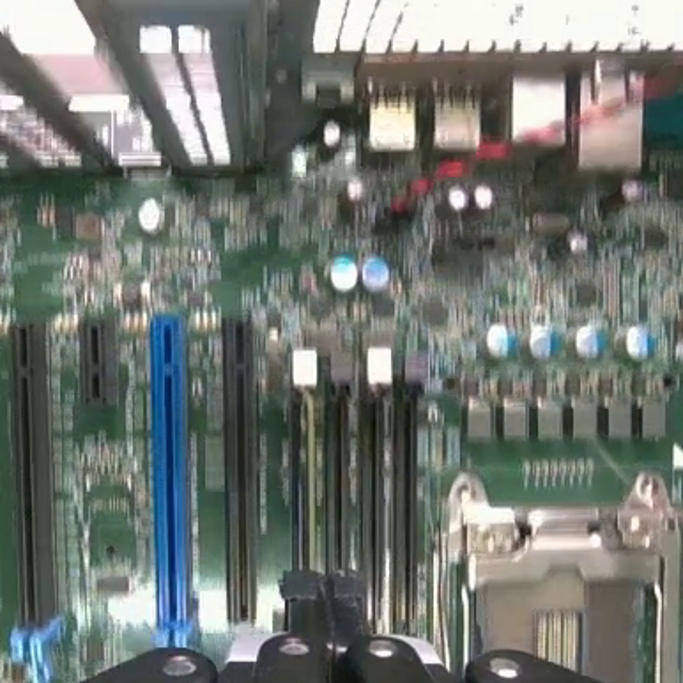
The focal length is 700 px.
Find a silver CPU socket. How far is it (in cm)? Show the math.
Location: (574, 588)
Edges: (460, 590), (682, 590)
Apparent size = 682 - 460 = 222 px
Actual size ≈ 6.9 cm
Depth = focal length * actual size / apparent size = 700 * 6.9 / 222 = 21.8 cm
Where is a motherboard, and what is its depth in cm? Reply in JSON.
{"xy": [142, 395], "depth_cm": 20.7}
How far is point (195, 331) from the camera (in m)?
0.206
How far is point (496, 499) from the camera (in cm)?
20.9
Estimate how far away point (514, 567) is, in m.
0.206
